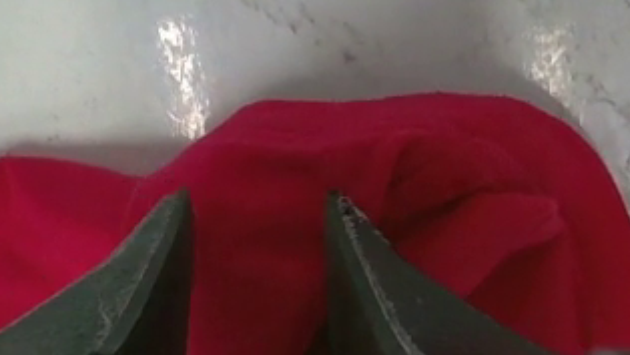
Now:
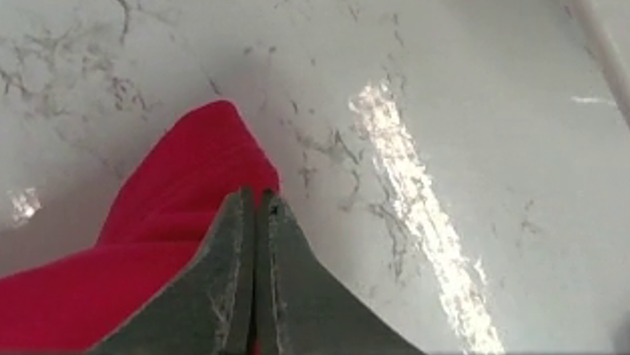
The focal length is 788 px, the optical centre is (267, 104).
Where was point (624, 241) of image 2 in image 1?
out of view
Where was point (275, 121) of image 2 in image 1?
out of view
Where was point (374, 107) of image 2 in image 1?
out of view
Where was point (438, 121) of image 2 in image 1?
out of view
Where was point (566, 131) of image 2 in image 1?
out of view
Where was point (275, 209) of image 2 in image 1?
on the gripper
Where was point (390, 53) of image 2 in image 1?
out of view
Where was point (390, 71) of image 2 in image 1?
out of view
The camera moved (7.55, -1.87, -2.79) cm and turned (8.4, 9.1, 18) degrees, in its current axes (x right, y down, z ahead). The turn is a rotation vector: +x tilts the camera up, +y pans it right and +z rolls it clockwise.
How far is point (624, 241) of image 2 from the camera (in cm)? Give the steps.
In image 1: out of view, so can't triangulate
Estimated depth ≈ 21.1 cm
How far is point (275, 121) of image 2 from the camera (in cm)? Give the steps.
In image 1: out of view, so can't triangulate
Estimated depth ≈ 20.6 cm
